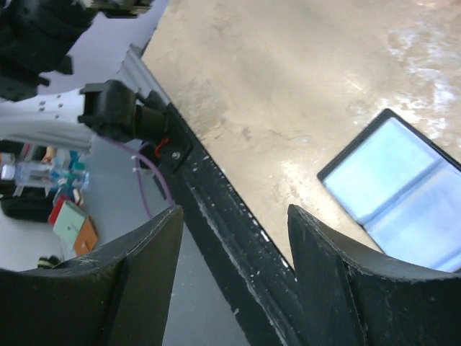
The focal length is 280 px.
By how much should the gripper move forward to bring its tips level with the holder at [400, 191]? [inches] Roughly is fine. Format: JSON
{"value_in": 3}

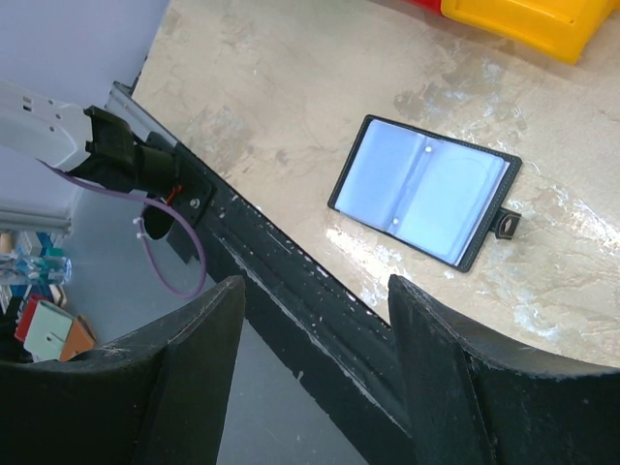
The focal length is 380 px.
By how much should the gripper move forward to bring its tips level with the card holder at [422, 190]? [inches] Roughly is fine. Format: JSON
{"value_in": 7}

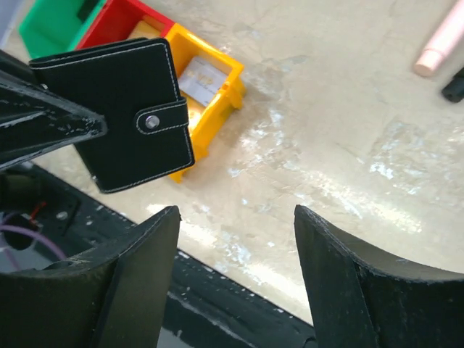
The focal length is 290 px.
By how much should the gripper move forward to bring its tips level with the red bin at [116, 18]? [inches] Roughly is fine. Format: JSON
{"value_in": 15}

